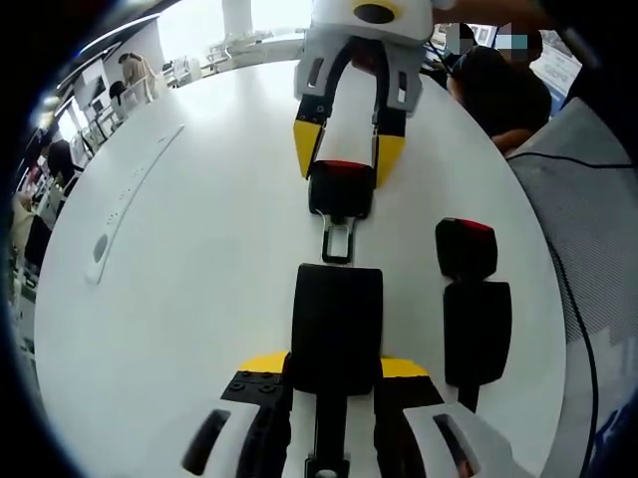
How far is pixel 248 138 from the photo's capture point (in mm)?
216

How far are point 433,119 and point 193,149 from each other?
363 millimetres

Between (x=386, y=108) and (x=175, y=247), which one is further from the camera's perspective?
(x=175, y=247)

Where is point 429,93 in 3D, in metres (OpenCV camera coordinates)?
(0.227, -0.365, 0.331)

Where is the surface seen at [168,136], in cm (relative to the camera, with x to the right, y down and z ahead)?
(-27.1, -20.0, 24.0)

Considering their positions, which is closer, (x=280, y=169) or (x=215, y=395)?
(x=215, y=395)

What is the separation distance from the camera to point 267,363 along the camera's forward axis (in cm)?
8.8

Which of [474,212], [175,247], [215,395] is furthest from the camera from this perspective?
[474,212]

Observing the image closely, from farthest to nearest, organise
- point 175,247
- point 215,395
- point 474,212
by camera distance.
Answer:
point 474,212 > point 175,247 > point 215,395

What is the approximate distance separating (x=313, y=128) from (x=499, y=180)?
0.850 feet

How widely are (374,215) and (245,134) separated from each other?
192 millimetres

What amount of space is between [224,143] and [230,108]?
12.6cm

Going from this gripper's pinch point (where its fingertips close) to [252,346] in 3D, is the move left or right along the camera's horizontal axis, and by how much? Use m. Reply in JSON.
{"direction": "left", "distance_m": 0.053}

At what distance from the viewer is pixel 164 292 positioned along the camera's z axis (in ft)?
0.438

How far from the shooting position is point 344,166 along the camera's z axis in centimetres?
15.3

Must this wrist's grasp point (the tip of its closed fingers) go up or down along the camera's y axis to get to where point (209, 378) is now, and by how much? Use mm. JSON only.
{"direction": "down", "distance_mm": 26}

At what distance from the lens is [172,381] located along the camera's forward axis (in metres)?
0.103

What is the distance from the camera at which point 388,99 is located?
0.120m

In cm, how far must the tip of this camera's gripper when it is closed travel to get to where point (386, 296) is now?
5.3

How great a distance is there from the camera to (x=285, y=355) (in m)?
0.100

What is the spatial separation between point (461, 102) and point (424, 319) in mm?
1006

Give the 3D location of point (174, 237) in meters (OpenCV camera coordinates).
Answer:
(-0.140, -0.016, 0.156)

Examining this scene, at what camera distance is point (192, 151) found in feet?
0.694

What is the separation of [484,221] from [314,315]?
0.192 metres

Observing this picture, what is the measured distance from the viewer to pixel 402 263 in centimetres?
15.0

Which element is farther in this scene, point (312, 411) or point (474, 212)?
point (474, 212)

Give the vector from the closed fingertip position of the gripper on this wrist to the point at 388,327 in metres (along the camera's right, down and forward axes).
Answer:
(0.036, -0.010, 0.015)
